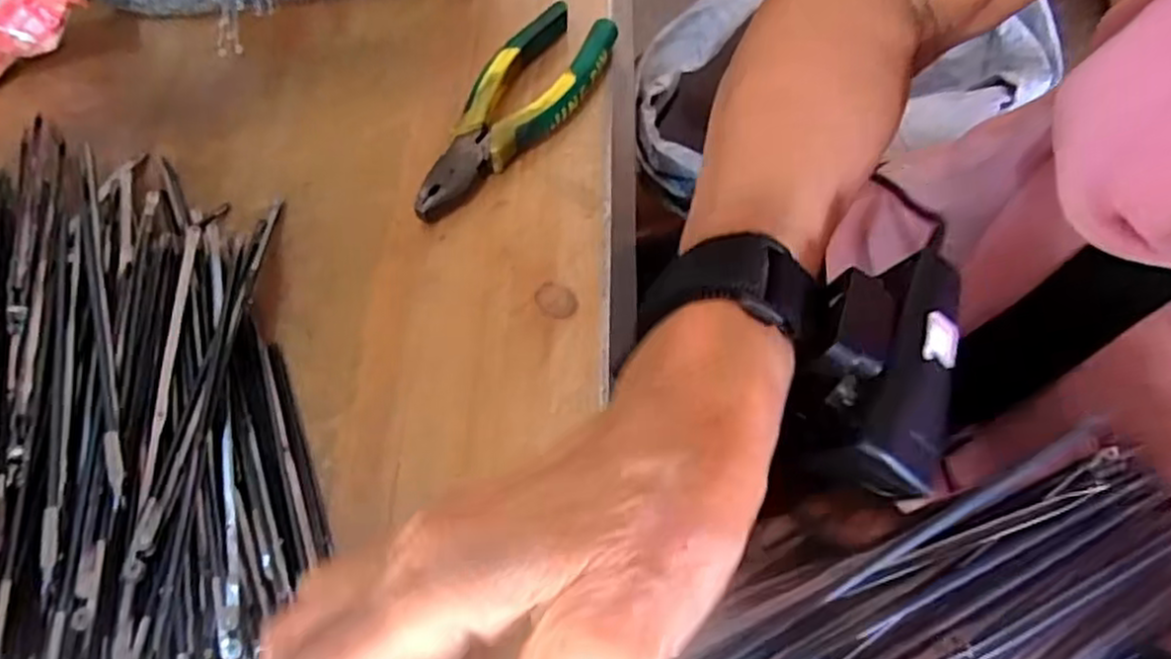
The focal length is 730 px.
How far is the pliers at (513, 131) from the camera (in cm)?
38.1
